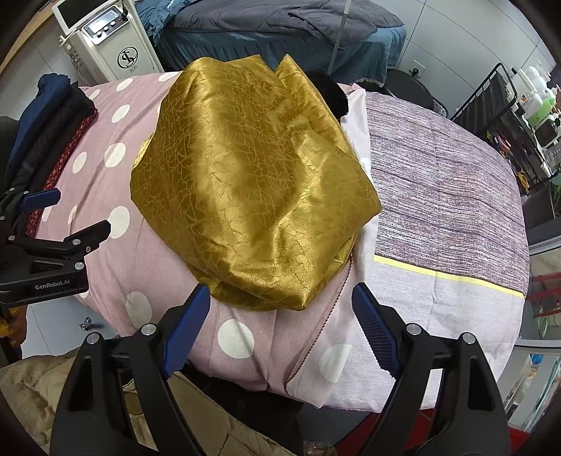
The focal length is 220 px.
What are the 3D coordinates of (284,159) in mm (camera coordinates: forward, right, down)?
(280, 12, -96)

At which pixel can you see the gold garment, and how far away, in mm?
(245, 185), 212 mm

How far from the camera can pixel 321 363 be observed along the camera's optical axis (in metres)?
0.355

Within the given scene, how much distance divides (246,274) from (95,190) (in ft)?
1.773

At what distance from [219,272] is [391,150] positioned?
1.476 feet

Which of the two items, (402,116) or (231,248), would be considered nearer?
(231,248)

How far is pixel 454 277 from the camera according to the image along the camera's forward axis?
0.343 meters

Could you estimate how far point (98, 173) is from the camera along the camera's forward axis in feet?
1.437

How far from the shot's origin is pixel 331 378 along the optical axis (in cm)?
34.0

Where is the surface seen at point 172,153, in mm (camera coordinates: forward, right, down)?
(226, -124, -93)

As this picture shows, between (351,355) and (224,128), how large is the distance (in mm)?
429

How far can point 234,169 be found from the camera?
8.22 inches

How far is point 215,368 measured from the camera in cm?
36.9

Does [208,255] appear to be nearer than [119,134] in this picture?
Yes

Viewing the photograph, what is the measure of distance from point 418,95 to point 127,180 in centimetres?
133.5

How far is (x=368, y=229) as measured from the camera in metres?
0.333

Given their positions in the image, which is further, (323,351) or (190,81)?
(323,351)

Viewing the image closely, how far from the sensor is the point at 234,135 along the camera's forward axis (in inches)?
8.67
